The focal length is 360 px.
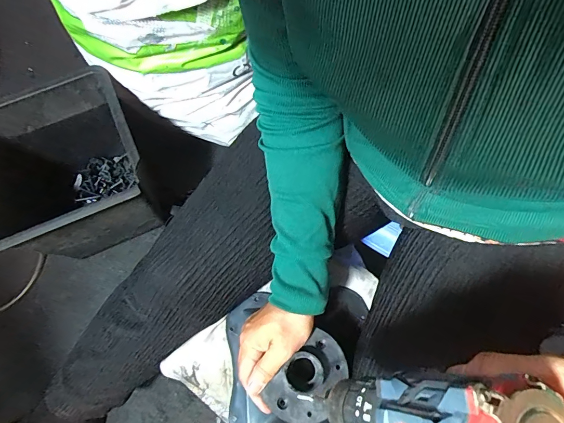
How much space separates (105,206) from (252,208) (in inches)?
10.70

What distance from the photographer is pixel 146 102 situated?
65.2 centimetres

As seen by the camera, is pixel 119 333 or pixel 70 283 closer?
pixel 119 333

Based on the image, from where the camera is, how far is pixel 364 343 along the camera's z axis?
39.4 centimetres

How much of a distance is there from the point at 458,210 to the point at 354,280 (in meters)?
0.193

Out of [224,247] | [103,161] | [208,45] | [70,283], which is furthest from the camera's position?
[103,161]

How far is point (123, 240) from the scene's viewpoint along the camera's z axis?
0.755 m

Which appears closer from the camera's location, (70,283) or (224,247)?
(224,247)

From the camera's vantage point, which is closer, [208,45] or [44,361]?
[208,45]

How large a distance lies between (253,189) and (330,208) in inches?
3.56

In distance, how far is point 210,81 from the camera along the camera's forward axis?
0.626 metres

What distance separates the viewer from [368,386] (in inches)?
9.18

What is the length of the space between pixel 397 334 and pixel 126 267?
1.947ft

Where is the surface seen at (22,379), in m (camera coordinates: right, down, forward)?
(-0.516, 0.333, 0.698)

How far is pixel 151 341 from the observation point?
0.459 metres

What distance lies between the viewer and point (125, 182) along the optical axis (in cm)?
78.8

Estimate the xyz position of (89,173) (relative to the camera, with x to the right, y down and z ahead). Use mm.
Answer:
(-432, -86, 789)

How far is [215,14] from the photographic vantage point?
1.626 ft

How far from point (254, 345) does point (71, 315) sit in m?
0.548

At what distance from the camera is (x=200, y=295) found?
0.414 metres

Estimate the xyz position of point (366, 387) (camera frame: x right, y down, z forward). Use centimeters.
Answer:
(5.4, 11.2, 23.4)

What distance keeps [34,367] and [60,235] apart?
0.325 m

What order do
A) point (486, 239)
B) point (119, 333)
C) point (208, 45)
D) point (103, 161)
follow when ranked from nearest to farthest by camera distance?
point (486, 239)
point (119, 333)
point (208, 45)
point (103, 161)
